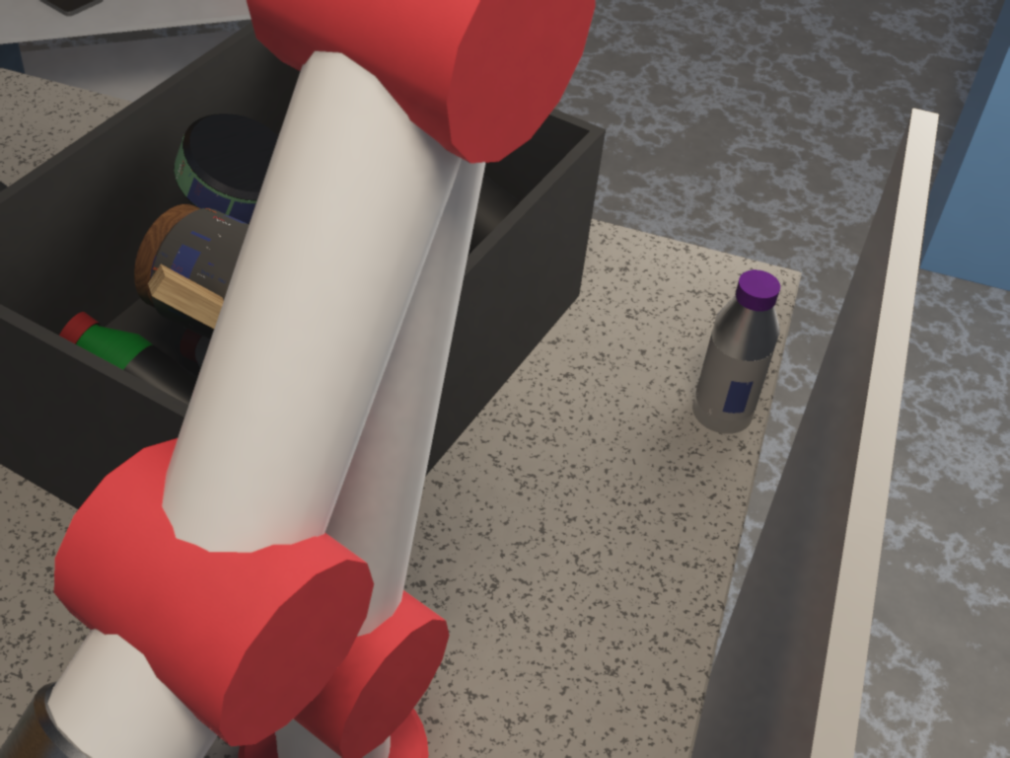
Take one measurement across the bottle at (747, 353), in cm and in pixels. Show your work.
Physical size ≈ 4.6 cm
Opposite edges: (709, 341), (770, 360)
Size in pixels = √((770 − 709)² + (360 − 341)²) = 64 px
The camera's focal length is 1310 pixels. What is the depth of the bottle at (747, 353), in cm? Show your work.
Depth = focal length × physical size ÷ size in pixels = 1310 × 4.6 ÷ 64 = 94.2 cm
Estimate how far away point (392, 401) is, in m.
0.55
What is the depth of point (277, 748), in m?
0.76
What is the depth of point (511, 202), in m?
1.02
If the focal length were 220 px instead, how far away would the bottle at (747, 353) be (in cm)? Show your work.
Depth = focal length × physical size ÷ size in pixels = 220 × 4.6 ÷ 64 = 15.8 cm
